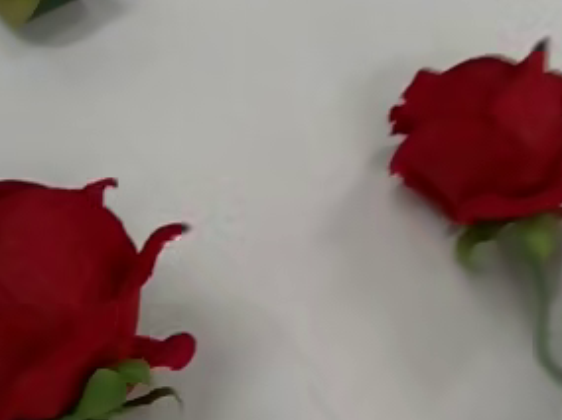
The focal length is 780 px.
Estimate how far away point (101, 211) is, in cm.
19.2
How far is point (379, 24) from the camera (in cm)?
36.7
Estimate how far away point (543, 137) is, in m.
0.287
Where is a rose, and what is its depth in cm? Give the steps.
Pixel: (18, 300)
Edge pixels: (62, 190), (62, 415)
Apparent size = 415 - 190 = 225 px
True size ≈ 5.4 cm
Distance = focal length × true size / apparent size = 780 × 5.4 / 225 = 18.7 cm
